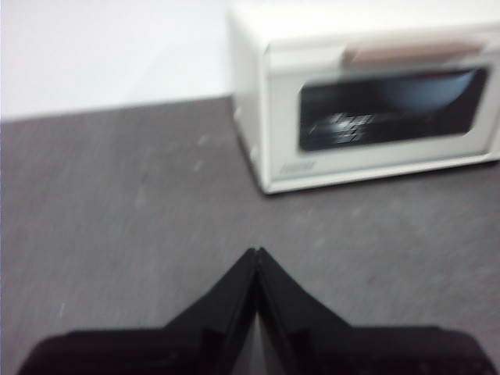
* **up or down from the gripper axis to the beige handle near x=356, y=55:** up
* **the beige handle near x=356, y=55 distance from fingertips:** 28 cm
